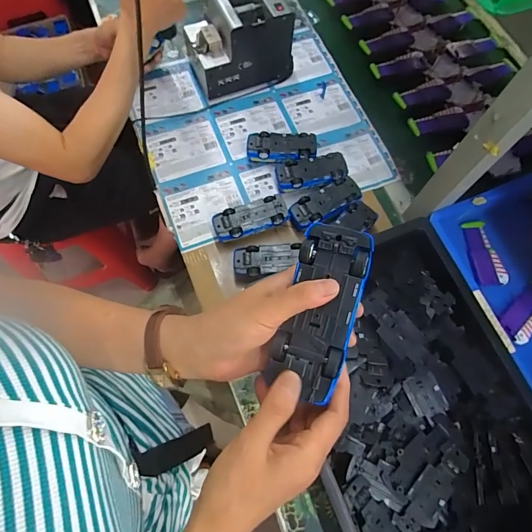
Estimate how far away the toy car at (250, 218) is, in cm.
66.7
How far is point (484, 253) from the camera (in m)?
0.674
